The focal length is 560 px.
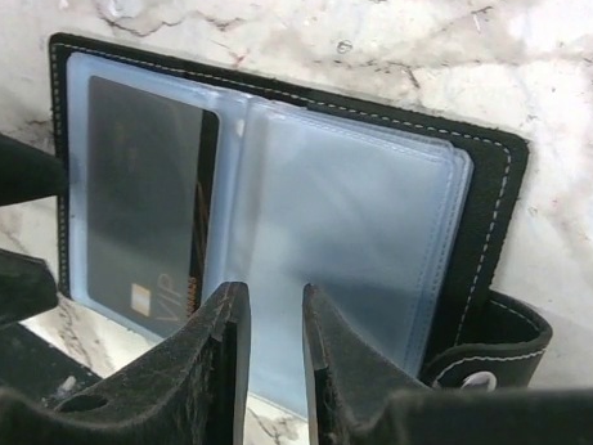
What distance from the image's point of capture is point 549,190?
0.440 ft

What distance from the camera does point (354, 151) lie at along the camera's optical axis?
5.77 inches

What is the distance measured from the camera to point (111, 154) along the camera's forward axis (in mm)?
186

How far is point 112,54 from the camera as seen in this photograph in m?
0.180

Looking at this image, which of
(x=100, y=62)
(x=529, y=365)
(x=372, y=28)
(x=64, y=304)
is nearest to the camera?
(x=529, y=365)

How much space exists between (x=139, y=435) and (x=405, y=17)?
0.120m

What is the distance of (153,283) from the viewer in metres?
0.193

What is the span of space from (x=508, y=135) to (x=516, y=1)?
3.0cm

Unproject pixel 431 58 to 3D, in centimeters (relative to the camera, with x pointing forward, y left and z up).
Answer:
(13.8, -3.3, 4.1)

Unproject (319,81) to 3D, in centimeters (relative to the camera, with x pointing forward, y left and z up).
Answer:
(15.4, -0.6, 3.9)

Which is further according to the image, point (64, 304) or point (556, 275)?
point (64, 304)

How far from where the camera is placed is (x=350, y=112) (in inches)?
5.82

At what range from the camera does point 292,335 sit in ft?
0.565

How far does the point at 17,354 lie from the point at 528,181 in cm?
24.3

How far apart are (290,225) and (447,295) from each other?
4.8 cm

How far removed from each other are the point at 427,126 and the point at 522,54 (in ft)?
0.088

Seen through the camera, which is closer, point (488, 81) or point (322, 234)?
point (488, 81)

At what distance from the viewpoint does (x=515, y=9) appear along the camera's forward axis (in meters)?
0.127

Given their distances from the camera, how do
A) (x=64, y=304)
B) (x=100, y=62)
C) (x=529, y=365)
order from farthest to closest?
(x=64, y=304) > (x=100, y=62) > (x=529, y=365)

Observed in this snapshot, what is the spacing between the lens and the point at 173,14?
170 mm

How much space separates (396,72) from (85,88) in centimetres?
10.4

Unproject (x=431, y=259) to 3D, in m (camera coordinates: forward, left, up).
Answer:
(0.145, -0.035, -0.010)
